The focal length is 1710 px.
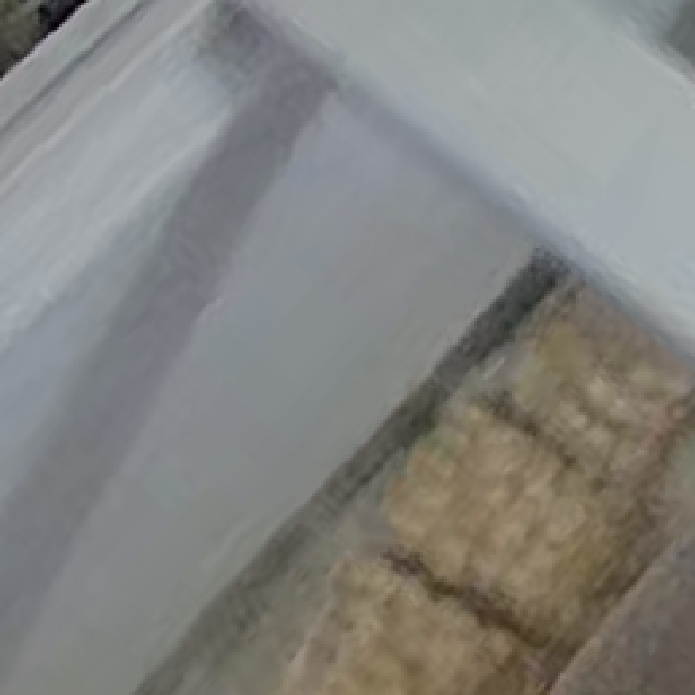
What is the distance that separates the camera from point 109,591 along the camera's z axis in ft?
4.07

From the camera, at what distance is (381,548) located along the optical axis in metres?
1.24

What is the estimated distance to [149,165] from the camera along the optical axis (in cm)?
117.7

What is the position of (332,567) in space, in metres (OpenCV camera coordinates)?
(-0.010, 0.157, 1.243)

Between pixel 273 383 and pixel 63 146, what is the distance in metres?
0.23

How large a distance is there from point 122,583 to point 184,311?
19.9 centimetres

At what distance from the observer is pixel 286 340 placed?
124.0 centimetres

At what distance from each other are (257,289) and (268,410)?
88 millimetres

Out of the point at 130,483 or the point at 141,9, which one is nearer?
the point at 141,9

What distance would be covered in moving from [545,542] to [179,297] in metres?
0.32

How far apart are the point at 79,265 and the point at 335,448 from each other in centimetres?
22.7

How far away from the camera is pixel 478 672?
122.5 cm

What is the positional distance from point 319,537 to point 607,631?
21.7 cm

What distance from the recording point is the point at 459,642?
1.23 meters

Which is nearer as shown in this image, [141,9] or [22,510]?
[141,9]

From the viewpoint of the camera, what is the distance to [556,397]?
1254mm

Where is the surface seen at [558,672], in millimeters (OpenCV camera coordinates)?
(150, 230, 1222)

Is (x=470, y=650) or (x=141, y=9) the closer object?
(x=141, y=9)

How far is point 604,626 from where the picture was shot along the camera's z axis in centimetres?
122.2

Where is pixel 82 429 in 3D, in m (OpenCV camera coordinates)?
(-0.186, 0.057, 1.220)
